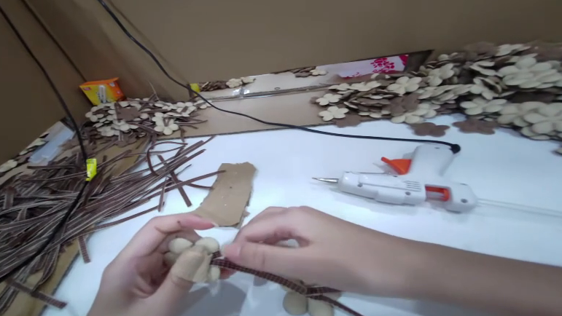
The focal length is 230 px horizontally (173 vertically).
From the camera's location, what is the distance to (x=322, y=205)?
0.27m

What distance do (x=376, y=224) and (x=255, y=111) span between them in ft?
1.10

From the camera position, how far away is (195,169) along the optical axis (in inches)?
12.82

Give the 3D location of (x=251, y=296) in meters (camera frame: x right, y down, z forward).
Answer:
(-0.025, 0.149, 0.187)

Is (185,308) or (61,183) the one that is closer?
(185,308)

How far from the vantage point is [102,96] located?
1.443ft

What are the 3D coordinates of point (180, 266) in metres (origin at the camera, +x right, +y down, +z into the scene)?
(-0.065, 0.094, 0.140)

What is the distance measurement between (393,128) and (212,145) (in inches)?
11.29

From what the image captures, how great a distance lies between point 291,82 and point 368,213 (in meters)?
0.46

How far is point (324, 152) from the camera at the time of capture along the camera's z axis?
1.143ft

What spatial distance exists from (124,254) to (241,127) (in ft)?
1.09

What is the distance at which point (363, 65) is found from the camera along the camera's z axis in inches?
22.49

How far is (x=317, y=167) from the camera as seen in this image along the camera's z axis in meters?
0.32

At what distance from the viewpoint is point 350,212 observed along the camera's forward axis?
10.09 inches

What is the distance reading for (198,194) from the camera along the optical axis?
0.29m

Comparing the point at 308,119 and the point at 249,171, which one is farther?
the point at 308,119

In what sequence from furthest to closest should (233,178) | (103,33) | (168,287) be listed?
(103,33)
(233,178)
(168,287)

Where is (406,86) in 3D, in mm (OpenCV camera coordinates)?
(198, -156, 425)

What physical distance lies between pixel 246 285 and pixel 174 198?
0.16 meters

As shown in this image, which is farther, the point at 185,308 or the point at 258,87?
the point at 258,87

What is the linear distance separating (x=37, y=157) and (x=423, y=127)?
26.25 inches

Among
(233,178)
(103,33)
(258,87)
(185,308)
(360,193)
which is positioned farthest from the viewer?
(258,87)

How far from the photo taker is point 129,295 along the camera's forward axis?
0.12 metres
